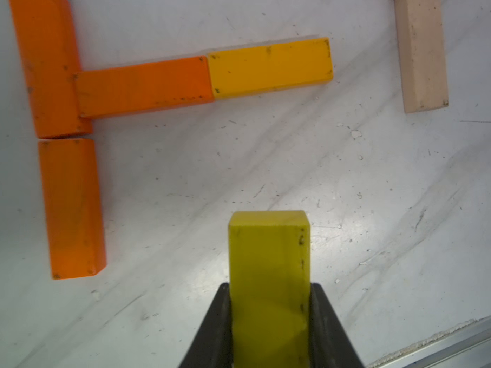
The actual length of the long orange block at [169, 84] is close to 9 centimeters.
